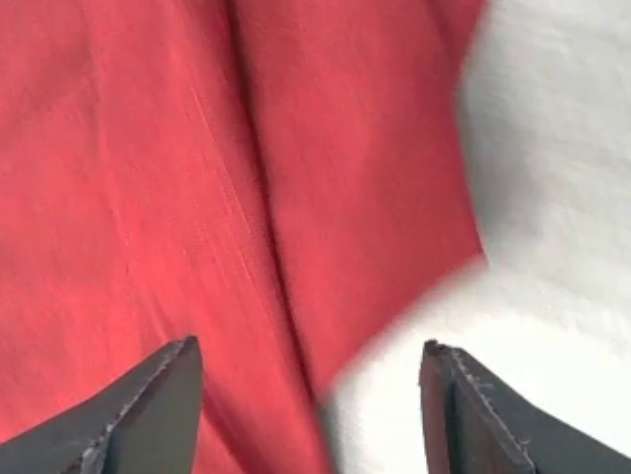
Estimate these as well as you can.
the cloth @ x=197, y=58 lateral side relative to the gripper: Left
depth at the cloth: 234 mm
